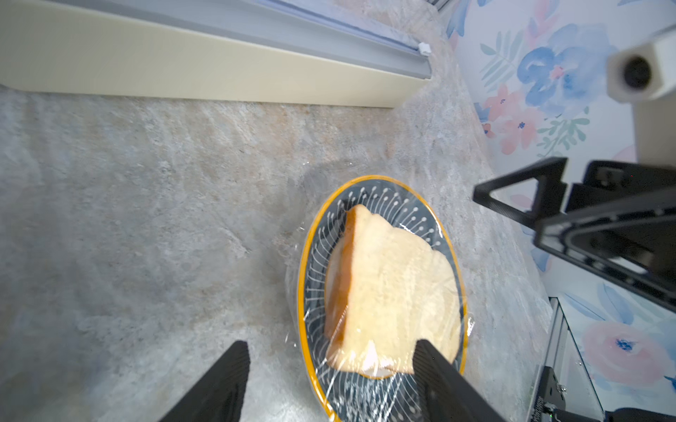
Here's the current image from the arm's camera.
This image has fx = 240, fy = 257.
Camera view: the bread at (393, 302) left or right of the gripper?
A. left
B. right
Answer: B. right
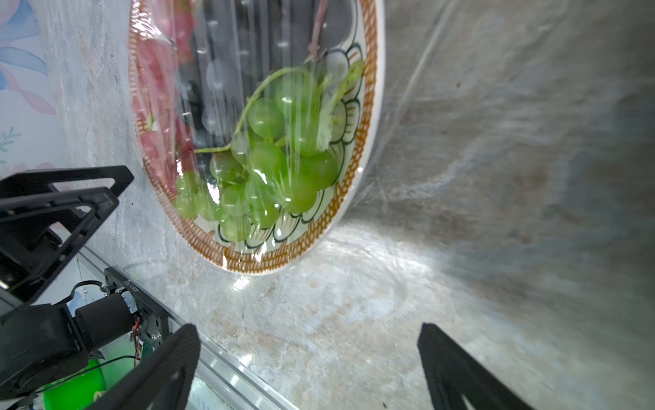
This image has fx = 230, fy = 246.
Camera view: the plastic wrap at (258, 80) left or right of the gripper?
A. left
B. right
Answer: A. left
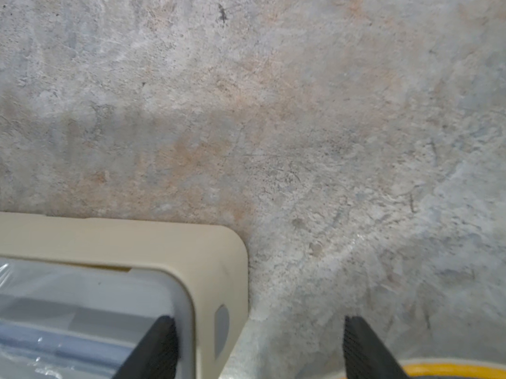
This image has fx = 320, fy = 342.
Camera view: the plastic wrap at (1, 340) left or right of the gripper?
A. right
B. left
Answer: B. left
